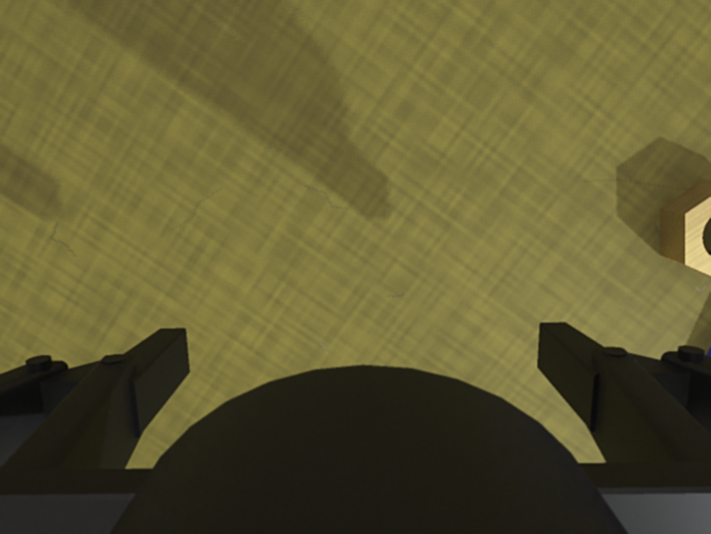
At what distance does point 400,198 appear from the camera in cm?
16.3

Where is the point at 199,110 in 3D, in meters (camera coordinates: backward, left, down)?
(-0.159, 0.047, -0.047)

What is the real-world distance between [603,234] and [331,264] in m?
0.086

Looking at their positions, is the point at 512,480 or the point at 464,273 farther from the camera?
the point at 464,273

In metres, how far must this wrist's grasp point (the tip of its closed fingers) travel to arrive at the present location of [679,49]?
0.125

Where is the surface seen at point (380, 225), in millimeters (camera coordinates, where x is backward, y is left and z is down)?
(-165, -8, -13)

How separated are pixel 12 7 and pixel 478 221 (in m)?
0.152

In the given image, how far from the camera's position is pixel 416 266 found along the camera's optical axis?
6.61 inches

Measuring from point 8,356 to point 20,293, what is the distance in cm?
2.3

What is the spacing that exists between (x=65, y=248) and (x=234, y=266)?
0.054 meters

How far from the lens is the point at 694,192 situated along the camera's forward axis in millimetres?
156

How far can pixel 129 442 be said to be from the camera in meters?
0.102

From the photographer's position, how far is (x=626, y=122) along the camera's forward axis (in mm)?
157

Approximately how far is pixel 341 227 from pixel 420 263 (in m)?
0.028

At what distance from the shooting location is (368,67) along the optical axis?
155 mm

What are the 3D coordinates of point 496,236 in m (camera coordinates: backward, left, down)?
(-0.165, -0.044, -0.009)

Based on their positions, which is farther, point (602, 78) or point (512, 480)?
point (602, 78)

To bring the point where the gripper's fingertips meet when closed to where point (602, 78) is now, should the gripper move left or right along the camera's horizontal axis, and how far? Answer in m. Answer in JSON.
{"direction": "right", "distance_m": 0.071}

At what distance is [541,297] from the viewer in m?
0.169

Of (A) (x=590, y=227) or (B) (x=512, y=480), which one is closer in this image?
(B) (x=512, y=480)

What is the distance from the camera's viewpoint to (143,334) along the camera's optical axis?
17.5 centimetres

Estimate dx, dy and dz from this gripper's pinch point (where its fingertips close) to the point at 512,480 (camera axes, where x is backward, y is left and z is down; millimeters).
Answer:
(97, -9, -6)

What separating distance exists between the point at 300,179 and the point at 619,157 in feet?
0.318

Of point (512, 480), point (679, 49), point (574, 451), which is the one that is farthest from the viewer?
point (574, 451)

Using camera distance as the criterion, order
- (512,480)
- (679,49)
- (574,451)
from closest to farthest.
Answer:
(512,480)
(679,49)
(574,451)

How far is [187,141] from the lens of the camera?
16.1 cm

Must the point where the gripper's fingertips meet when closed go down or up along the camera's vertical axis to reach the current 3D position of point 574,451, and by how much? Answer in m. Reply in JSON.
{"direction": "down", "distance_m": 0.043}
